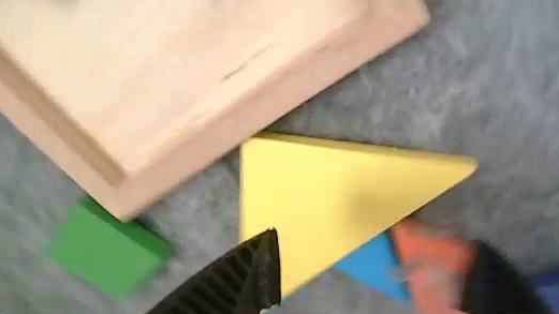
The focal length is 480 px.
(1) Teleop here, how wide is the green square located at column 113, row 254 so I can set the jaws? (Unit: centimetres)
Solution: Around 3.6 centimeters across.
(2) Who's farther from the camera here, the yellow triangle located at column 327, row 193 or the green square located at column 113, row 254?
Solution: The green square is deeper.
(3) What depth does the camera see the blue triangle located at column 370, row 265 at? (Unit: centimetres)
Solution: About 16.5 centimeters.
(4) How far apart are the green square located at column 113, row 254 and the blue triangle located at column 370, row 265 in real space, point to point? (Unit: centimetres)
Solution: That's roughly 9.3 centimeters.
